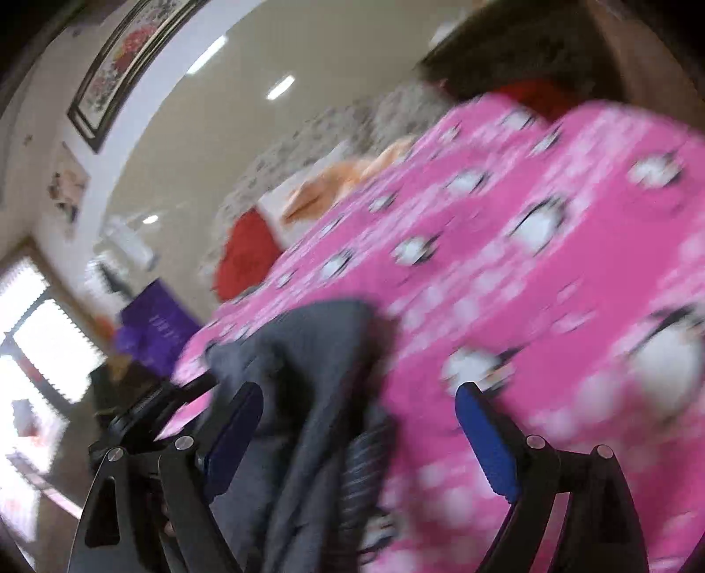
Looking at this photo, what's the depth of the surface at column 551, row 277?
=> ~13.9 cm
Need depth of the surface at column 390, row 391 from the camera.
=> ~19.5 cm
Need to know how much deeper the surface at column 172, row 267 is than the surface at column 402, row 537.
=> ~137.8 cm
